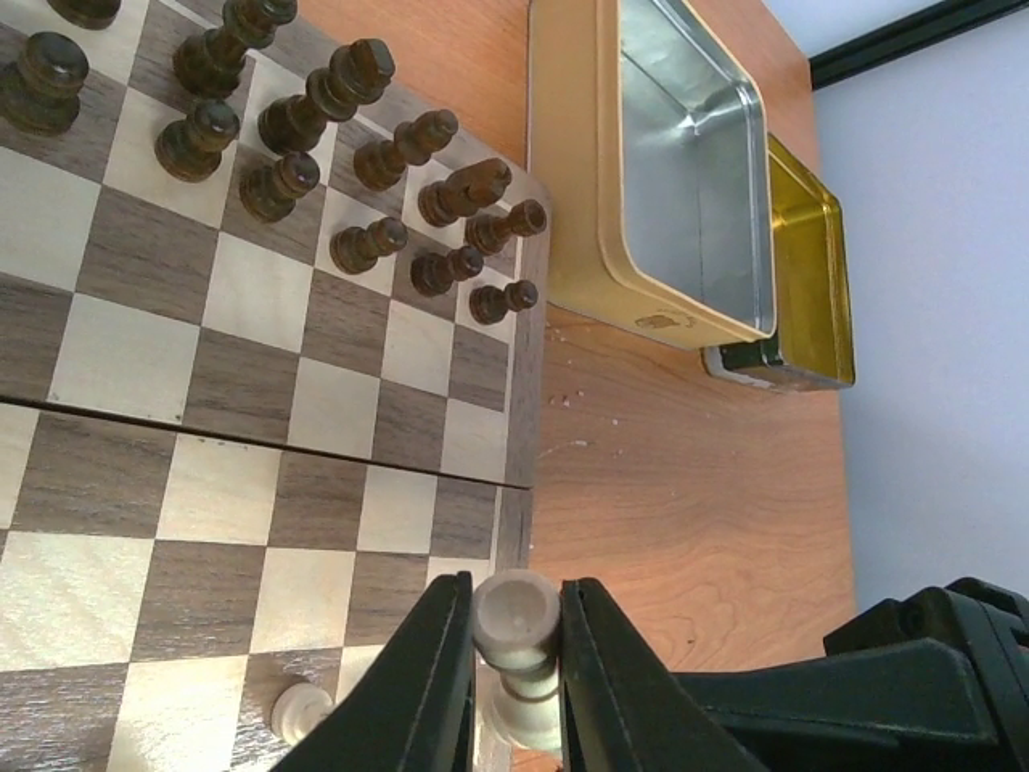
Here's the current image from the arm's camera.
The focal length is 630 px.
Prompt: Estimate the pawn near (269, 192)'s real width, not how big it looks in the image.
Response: about 1.4 centimetres

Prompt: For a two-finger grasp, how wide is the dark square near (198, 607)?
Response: about 2.9 centimetres

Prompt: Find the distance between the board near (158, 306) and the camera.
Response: about 16.7 centimetres

